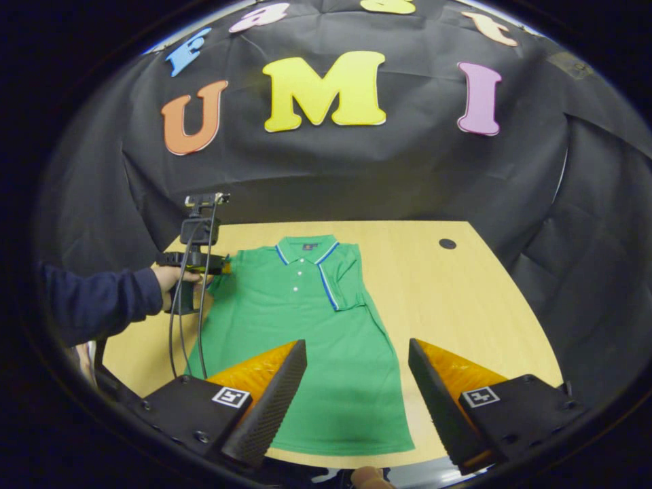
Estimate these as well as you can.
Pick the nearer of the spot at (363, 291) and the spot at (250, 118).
the spot at (363, 291)

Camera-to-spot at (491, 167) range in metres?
0.523 m

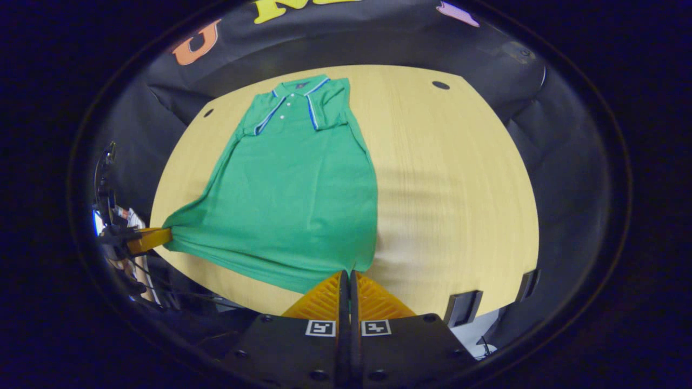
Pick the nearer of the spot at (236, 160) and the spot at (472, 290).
the spot at (472, 290)

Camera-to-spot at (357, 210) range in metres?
0.242 m

